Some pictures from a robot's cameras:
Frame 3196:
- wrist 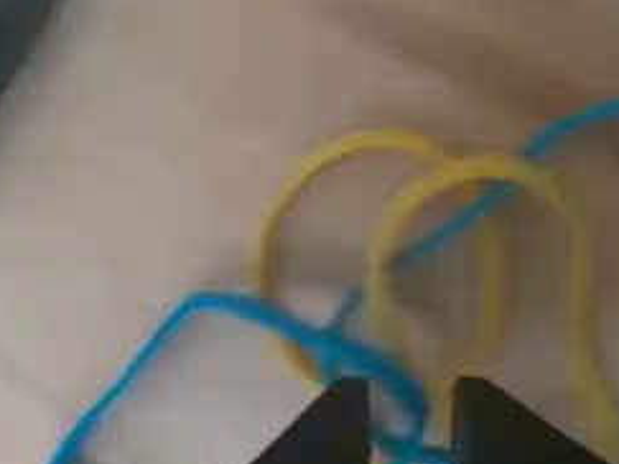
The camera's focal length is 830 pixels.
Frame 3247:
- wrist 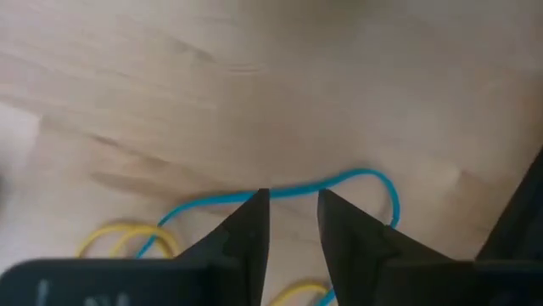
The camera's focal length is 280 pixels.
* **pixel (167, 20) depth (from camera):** 0.101 metres.
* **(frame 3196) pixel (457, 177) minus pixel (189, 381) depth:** -0.022 metres.
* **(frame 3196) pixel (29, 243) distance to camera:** 0.128 metres.
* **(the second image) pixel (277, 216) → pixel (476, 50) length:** 0.110 metres.
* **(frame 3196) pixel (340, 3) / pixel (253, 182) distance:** 0.027 metres.
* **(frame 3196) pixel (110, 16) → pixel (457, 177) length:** 0.050 metres.
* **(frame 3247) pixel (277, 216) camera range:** 0.122 metres.
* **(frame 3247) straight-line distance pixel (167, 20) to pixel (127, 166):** 0.058 metres.
